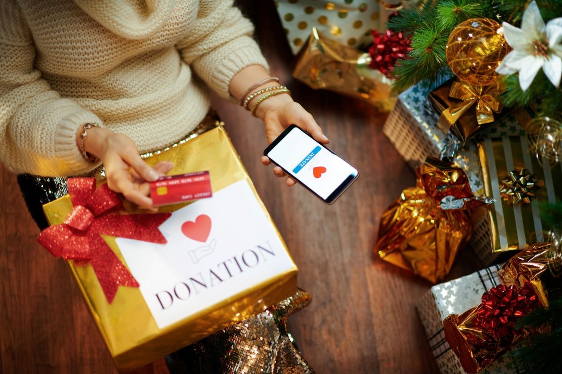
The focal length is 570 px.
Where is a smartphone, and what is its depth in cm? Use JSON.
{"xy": [312, 164], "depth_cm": 98.0}
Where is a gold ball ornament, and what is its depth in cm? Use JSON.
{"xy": [477, 50], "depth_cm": 91.9}
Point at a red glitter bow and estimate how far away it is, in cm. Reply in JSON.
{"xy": [94, 225], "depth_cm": 85.9}
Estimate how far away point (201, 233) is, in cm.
85.7
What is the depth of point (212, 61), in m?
1.052
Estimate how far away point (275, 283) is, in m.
0.854
